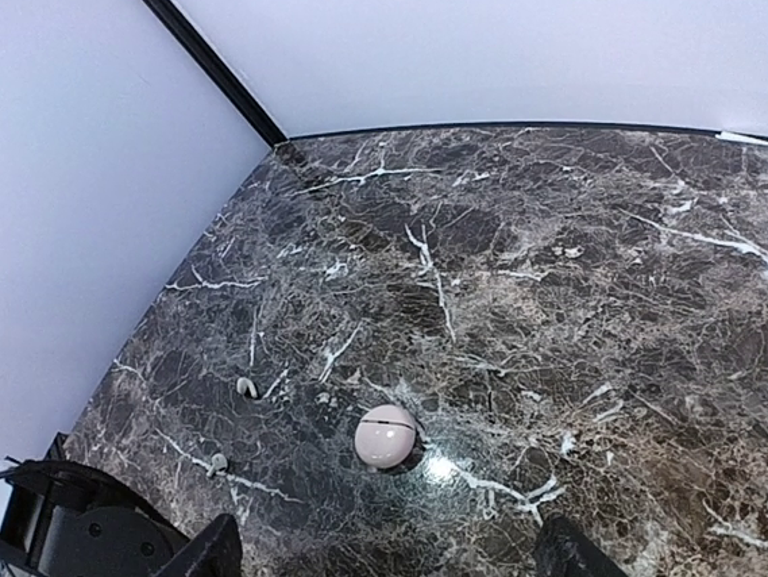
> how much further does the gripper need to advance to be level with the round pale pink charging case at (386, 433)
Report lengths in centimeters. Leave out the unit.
20.2
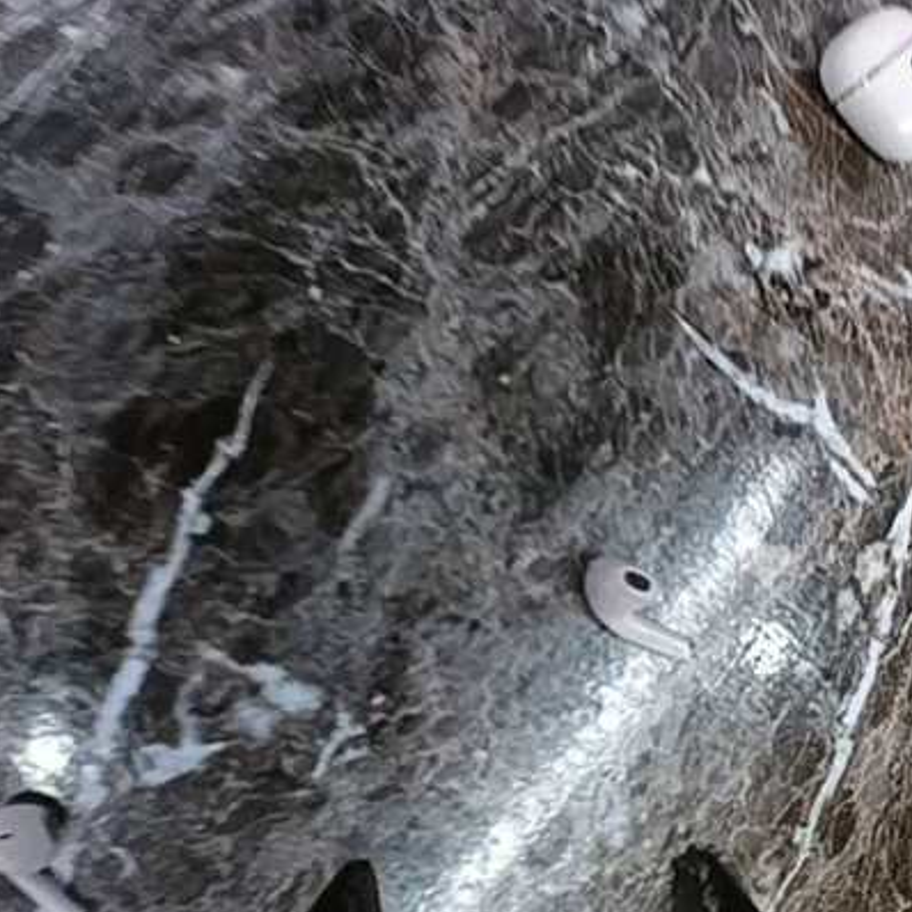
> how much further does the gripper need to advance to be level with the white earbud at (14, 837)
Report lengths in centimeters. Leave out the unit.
2.2
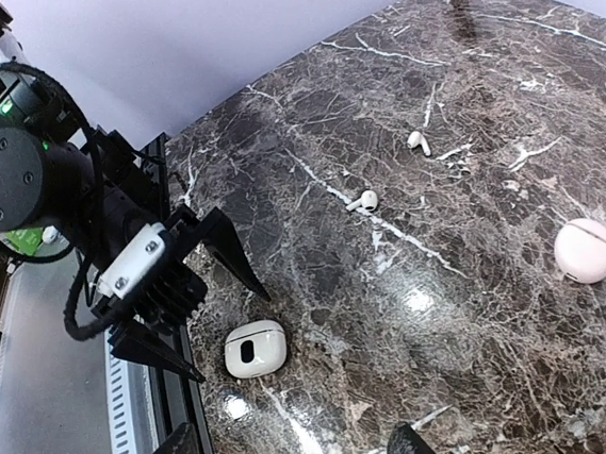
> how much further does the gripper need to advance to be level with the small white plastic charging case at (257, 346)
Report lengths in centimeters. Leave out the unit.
15.8
